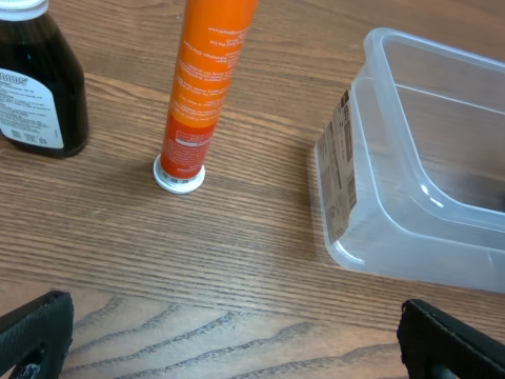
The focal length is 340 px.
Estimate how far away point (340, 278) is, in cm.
22.5
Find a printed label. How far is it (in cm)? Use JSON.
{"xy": [19, 96], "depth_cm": 17.0}
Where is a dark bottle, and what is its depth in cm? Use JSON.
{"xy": [26, 68], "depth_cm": 15.7}
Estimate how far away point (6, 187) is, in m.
0.197
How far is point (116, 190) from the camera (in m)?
0.215
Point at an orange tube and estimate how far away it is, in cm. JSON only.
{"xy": [218, 20], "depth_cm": 12.9}
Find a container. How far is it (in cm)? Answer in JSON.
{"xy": [461, 121], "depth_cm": 26.5}
